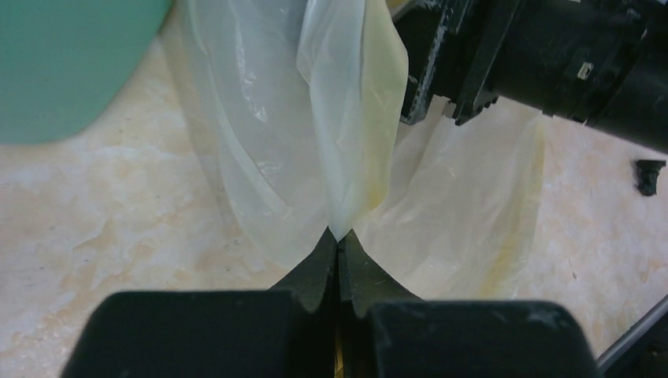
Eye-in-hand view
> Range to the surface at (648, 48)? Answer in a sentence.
The surface at (648, 48) is at a depth of 153 mm.
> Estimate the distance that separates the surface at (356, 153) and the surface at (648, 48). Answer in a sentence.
Measured point to point, the surface at (356, 153) and the surface at (648, 48) are 144 mm apart.
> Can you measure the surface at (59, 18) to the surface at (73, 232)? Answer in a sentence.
The Euclidean distance from the surface at (59, 18) to the surface at (73, 232) measures 142 mm.
